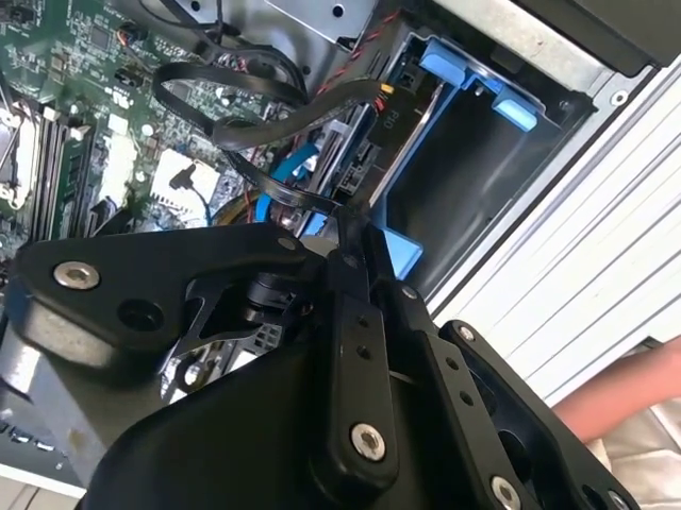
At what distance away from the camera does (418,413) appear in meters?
0.086

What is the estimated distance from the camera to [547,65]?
0.135 metres

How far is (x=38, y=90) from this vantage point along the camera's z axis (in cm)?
30.4

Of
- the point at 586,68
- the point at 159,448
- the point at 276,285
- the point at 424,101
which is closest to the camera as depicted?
the point at 159,448

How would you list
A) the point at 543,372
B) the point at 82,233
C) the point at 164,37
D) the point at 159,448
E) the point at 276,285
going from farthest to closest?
the point at 543,372, the point at 82,233, the point at 164,37, the point at 276,285, the point at 159,448

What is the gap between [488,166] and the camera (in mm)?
207

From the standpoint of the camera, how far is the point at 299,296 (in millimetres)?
112

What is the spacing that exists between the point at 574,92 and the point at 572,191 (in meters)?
0.213

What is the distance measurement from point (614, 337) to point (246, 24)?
42.7 centimetres

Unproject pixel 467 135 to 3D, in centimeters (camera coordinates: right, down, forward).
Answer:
(7.5, -6.9, 24.7)

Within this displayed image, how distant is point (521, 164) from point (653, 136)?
199 mm

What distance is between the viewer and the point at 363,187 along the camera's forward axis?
18.3cm

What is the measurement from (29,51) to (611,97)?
0.353 m

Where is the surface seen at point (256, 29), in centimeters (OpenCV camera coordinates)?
(-5.4, -14.9, 27.8)

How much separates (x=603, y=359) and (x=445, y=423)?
43.9 centimetres

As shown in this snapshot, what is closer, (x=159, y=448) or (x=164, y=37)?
(x=159, y=448)

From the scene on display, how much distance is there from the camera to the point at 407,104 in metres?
0.160

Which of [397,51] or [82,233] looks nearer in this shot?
[397,51]

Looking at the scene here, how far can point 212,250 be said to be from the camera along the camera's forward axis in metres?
0.096

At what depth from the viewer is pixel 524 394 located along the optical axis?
0.101 metres

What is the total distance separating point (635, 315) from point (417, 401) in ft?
1.316

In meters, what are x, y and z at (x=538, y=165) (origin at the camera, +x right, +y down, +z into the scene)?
(0.077, -0.034, 0.162)

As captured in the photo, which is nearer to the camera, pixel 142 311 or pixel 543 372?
pixel 142 311
